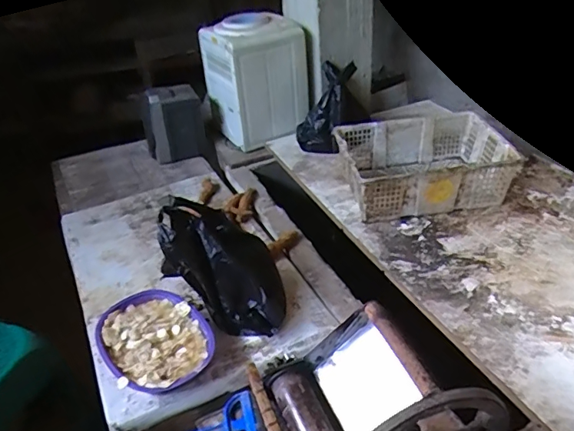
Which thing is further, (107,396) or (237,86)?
(237,86)

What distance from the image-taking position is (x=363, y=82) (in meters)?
1.95

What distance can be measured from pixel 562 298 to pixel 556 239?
23.2 centimetres

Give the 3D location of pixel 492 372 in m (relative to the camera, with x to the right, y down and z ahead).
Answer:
(0.416, 0.316, 0.997)

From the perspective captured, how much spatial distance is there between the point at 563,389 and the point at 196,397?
2.392 ft

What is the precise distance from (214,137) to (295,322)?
42.97 inches

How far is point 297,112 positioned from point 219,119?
37.7 cm

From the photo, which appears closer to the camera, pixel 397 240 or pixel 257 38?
pixel 397 240

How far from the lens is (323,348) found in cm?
76.6

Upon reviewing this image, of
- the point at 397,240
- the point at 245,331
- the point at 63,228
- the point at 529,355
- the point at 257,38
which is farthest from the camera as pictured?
the point at 257,38

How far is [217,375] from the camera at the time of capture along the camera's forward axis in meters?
1.08

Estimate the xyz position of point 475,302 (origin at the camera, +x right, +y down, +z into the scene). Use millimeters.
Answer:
(440, 204, 1152)

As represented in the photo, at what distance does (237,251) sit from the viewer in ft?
3.72

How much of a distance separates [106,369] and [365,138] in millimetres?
1030

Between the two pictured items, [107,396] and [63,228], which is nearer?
[107,396]

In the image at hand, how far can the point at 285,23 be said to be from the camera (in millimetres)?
1770

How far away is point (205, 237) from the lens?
110.3 cm

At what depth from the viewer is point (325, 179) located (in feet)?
5.46

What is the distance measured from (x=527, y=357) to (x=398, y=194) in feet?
1.79

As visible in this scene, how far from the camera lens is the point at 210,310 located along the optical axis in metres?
1.15

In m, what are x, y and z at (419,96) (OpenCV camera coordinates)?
(0.597, -0.536, 2.228)

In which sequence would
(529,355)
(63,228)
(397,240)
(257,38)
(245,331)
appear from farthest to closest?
(257,38)
(63,228)
(397,240)
(245,331)
(529,355)

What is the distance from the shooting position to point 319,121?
1.77 metres
